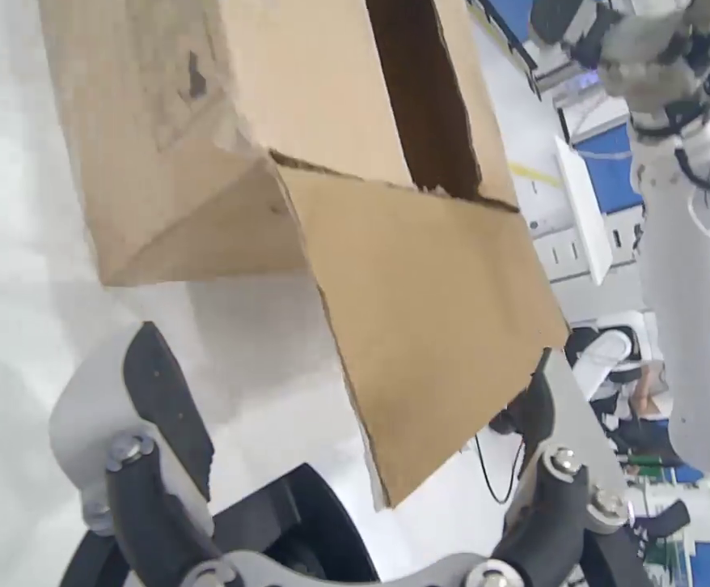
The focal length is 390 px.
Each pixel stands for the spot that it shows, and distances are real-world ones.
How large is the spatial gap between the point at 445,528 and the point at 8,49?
175.0cm

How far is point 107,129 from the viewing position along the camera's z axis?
190mm

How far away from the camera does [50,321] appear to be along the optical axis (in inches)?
7.84

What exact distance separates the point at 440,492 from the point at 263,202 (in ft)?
5.359

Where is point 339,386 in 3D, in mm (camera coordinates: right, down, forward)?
(-14, 89, 364)

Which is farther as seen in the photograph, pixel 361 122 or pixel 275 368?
pixel 275 368

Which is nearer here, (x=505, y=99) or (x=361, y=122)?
(x=361, y=122)

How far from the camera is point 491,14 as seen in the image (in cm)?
382.8

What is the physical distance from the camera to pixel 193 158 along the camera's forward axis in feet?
0.489

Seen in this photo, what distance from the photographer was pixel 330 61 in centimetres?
17.4

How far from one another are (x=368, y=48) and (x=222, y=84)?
105 millimetres

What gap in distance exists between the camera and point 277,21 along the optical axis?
15.1cm

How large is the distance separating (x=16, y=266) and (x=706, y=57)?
438 mm

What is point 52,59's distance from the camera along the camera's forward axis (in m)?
0.228

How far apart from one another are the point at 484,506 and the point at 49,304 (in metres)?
1.971

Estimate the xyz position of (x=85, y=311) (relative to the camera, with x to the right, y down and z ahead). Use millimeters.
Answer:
(-153, 10, 213)

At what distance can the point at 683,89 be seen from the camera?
278mm

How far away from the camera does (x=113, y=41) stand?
0.577ft

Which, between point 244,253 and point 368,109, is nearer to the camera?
point 368,109

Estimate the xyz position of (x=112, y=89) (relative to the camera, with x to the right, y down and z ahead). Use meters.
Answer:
(-0.112, -0.094, 0.181)

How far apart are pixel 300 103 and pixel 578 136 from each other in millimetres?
7602

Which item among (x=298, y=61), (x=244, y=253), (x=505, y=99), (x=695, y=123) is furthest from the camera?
(x=505, y=99)

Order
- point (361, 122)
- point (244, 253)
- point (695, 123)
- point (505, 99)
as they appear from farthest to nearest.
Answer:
point (505, 99) > point (695, 123) > point (244, 253) > point (361, 122)
